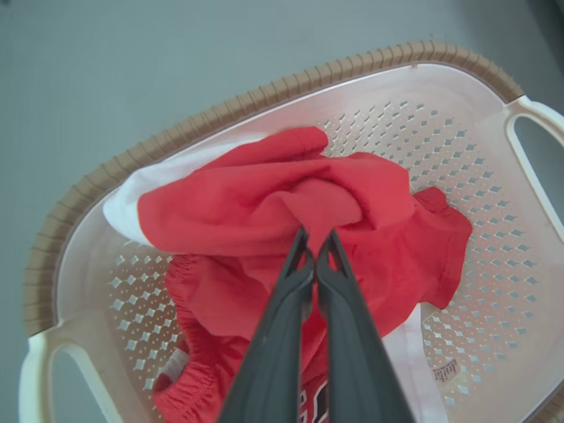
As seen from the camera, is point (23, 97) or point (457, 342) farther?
point (23, 97)

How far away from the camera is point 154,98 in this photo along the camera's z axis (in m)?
0.322

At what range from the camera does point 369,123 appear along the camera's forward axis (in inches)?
8.51

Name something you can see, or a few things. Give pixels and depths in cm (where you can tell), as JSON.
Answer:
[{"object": "plain red garment", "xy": [267, 194]}, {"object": "basket", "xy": [467, 89], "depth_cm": 18.8}]

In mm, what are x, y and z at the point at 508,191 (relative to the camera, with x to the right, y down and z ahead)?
(178, -16, 203)

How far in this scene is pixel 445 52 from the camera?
17.0 centimetres

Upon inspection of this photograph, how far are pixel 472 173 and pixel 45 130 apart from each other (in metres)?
0.415

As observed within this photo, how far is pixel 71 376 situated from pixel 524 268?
0.408 m

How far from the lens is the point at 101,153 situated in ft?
1.022

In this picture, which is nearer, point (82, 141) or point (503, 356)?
point (503, 356)

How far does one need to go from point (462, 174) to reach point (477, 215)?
0.040m

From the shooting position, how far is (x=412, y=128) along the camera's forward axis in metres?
0.231

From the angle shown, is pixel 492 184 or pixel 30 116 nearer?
pixel 492 184

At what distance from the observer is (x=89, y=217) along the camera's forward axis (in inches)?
5.98

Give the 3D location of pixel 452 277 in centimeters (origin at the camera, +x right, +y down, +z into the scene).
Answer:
(15.1, 5.8, 23.4)

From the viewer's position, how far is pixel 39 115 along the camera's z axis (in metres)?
0.313

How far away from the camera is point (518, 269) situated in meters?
0.207

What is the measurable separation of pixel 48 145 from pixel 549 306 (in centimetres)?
47.2
